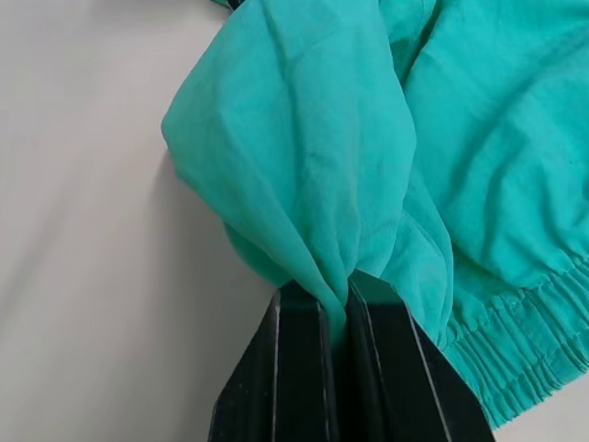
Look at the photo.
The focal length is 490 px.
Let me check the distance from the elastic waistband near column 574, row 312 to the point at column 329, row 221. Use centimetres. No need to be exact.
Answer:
Going straight from the elastic waistband near column 574, row 312 to the point at column 329, row 221 covers 8 centimetres.
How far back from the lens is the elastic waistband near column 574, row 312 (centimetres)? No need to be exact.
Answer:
The camera sees the elastic waistband near column 574, row 312 at a depth of 12 centimetres.
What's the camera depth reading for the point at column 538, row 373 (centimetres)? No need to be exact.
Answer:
The camera sees the point at column 538, row 373 at a depth of 13 centimetres.
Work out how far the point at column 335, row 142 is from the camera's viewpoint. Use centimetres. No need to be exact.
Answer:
Relative to the camera, the point at column 335, row 142 sits at a depth of 9 centimetres.
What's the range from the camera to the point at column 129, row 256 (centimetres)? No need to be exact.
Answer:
The point at column 129, row 256 has a depth from the camera of 21 centimetres.
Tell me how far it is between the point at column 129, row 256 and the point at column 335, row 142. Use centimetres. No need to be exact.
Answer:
The segment joining the point at column 129, row 256 and the point at column 335, row 142 has a length of 14 centimetres.
